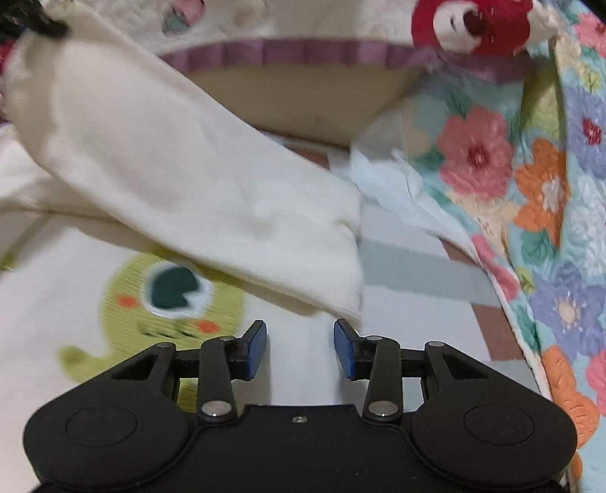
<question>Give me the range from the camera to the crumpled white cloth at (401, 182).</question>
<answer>39.6 cm</answer>
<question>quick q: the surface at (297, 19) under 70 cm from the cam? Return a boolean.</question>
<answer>True</answer>
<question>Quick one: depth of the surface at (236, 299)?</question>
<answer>16.9 cm</answer>
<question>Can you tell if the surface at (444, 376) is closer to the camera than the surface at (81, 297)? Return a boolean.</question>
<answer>True</answer>
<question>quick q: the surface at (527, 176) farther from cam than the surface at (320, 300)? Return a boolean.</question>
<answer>True</answer>
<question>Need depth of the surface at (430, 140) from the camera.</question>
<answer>40.0 cm</answer>
